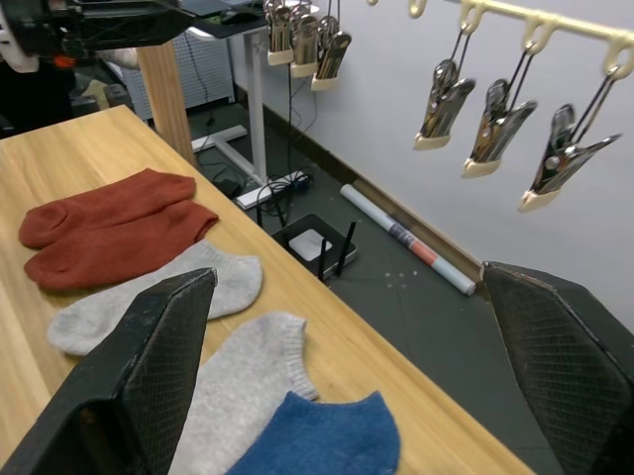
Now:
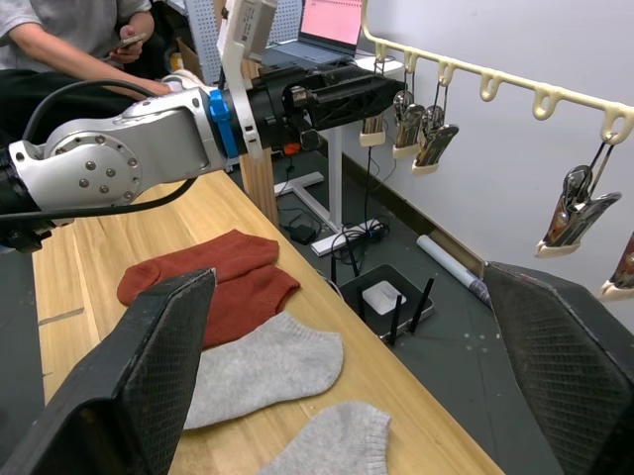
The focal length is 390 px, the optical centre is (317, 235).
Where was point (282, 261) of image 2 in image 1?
[200, 197]
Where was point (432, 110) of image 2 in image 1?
[326, 20]
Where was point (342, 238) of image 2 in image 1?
[267, 191]
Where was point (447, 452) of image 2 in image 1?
[356, 346]
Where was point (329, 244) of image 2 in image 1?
[254, 197]
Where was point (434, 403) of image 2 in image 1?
[346, 308]
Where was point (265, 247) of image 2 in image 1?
[181, 184]
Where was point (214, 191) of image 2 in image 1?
[123, 132]
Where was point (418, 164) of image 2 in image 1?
[318, 77]
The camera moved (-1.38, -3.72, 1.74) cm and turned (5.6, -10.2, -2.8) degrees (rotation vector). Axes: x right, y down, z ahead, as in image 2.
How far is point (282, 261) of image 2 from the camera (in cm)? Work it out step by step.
Match in image 1: (200, 197)
Lens distortion: small
Corrected for the turn = (200, 197) rotated by (-5.6, 10.2, 2.8) degrees = (274, 232)
Parallax in y = 232 - 261 = -29 px
Pixels from centre = 232 - 235 = -3 px
Depth = (focal length · move down - pixels from centre · move ahead) / parallax = (390 · (-3.72) - (-3) · 1.74) / (-29) = (-1450.8 - (-5.22)) / (-29) = -1445.58 / (-29) = 49.8 cm
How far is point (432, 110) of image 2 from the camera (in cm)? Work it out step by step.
Match in image 1: (326, 20)
Lens distortion: small
Corrected for the turn = (326, 20) rotated by (-5.6, 10.2, 2.8) degrees = (404, 66)
Parallax in y = 66 - 110 = -44 px
Pixels from centre = 66 - 235 = -169 px
Depth = (focal length · move down - pixels from centre · move ahead) / parallax = (390 · (-3.72) - (-169) · 1.74) / (-44) = (-1450.8 - (-294.06)) / (-44) = -1156.74 / (-44) = 26.3 cm
